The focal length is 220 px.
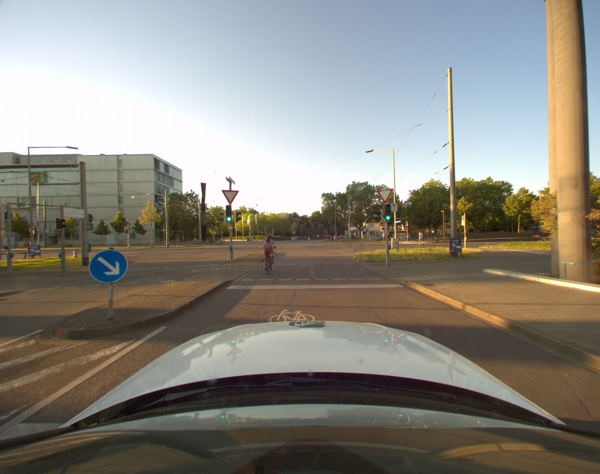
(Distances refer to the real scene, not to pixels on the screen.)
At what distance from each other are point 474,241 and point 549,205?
30.1 meters

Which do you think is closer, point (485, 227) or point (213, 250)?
point (213, 250)

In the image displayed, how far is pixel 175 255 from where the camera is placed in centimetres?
2108

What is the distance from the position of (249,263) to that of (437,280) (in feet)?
31.6

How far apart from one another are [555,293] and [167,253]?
88.3ft

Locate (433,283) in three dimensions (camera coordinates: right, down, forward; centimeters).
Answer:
(391, 142, 679)

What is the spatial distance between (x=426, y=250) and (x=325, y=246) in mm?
12787

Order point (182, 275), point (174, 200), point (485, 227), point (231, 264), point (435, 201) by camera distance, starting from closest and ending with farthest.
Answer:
1. point (182, 275)
2. point (231, 264)
3. point (435, 201)
4. point (174, 200)
5. point (485, 227)

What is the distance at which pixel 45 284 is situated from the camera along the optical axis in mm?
9423

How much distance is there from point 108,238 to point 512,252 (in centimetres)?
8774

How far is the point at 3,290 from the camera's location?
27.1 ft

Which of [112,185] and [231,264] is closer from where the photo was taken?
[231,264]

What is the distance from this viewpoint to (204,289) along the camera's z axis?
6287 millimetres

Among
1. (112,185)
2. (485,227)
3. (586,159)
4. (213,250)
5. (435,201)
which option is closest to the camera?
(586,159)

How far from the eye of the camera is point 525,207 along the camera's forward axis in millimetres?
7514

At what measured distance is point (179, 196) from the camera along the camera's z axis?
7183 centimetres

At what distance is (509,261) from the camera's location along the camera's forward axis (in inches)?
442

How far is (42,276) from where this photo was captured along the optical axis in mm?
11240

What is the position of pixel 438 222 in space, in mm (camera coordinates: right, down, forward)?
(34177, -3299, 57124)

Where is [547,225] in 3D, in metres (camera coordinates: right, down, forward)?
(8.19, -0.34, 7.55)

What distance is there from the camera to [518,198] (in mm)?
32974

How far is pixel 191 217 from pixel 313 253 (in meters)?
52.8

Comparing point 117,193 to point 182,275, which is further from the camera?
point 117,193
